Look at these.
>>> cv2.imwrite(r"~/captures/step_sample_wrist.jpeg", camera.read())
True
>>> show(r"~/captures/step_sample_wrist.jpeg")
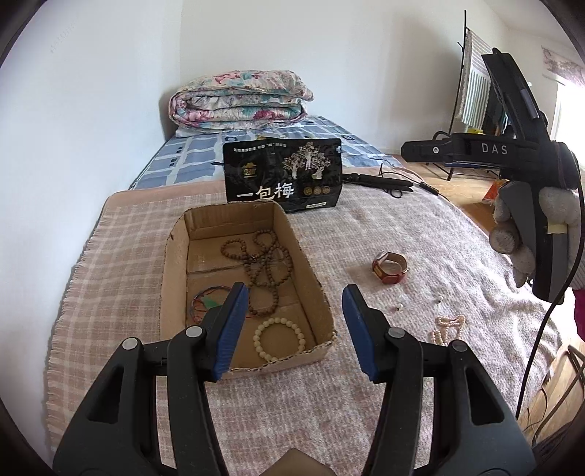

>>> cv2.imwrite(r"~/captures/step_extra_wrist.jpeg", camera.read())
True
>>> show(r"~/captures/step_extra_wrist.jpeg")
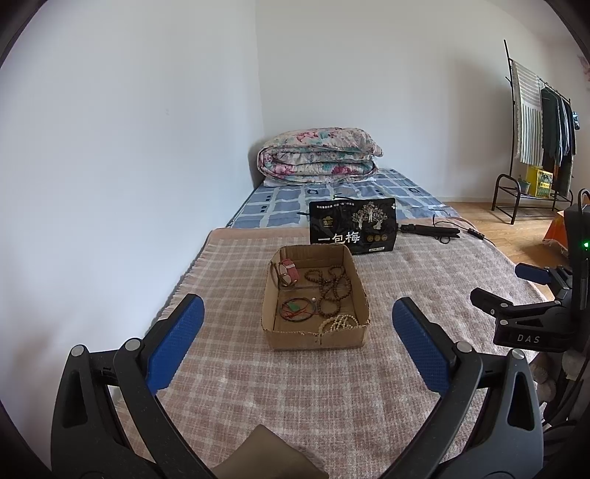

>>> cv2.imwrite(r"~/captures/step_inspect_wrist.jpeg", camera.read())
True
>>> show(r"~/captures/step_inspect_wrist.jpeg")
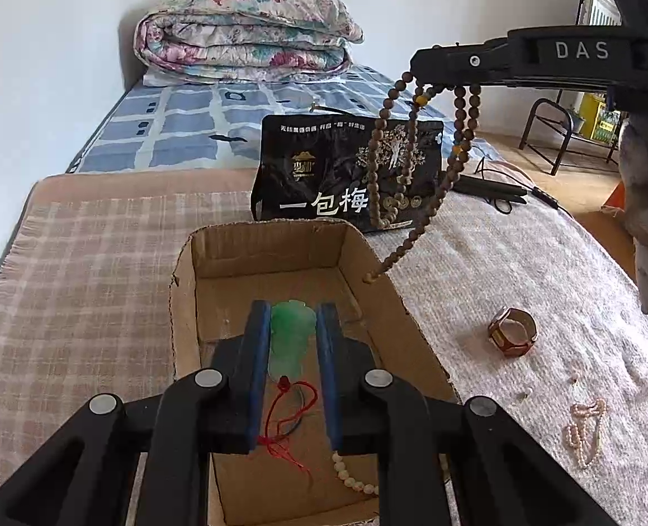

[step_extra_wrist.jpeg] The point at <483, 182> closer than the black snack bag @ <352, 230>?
Nope
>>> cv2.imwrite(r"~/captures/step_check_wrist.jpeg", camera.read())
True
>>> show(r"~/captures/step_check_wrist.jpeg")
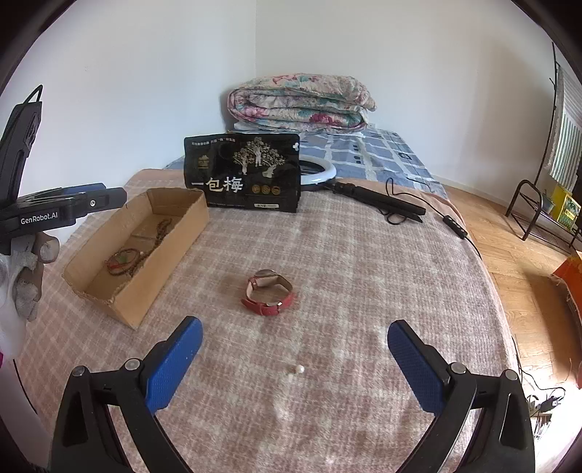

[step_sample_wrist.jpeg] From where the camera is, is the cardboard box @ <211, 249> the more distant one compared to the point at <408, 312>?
Yep
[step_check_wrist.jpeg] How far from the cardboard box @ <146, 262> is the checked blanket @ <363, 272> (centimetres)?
29.5 cm
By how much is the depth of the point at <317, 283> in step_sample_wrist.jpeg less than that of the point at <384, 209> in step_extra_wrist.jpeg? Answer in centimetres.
32.6 cm
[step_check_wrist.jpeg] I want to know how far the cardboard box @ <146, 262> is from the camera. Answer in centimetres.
23.4 cm
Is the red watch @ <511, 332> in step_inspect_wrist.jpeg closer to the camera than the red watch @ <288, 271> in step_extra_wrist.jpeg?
Yep
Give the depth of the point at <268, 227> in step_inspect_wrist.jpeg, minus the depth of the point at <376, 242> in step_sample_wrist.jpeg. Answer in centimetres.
-7.6 cm
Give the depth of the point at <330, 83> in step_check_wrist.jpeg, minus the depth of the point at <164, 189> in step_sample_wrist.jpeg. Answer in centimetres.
31.1 cm
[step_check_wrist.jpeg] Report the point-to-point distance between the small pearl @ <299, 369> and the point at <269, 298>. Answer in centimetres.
10.3 cm
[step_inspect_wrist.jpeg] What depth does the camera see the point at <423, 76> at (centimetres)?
15.4 cm
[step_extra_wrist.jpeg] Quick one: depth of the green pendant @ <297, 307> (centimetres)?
43.6 cm
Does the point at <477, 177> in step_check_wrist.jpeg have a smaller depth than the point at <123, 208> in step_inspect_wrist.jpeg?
Nope
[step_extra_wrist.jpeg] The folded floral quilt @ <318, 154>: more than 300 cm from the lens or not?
Nope
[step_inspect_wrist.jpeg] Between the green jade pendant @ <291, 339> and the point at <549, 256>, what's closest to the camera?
The green jade pendant @ <291, 339>
